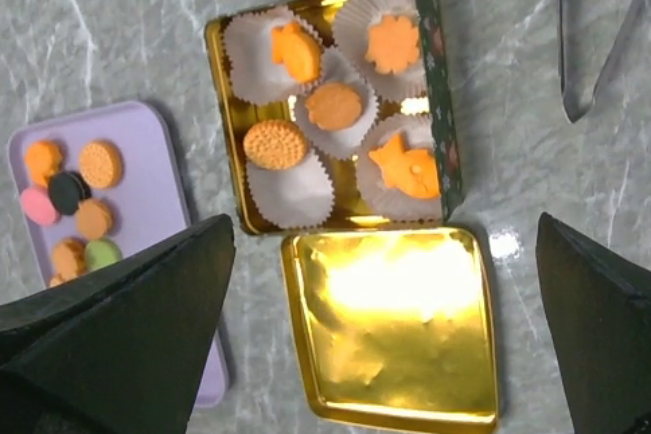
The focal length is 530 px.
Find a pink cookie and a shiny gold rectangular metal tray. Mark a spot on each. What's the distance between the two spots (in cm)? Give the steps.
Pink cookie: pixel (35, 203), depth: about 55.4 cm
Shiny gold rectangular metal tray: pixel (392, 311), depth: about 44.1 cm
Gap in the image plane: about 38.8 cm
Depth gap = 55.4 - 44.1 = 11.3 cm
Straight-line distance = sqrt(gap in the image plane^2 + depth gap^2) = sqrt(38.8^2 + 11.3^2) = 40.4 cm
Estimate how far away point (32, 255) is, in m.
0.592
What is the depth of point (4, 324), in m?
0.074
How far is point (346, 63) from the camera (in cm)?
38.8
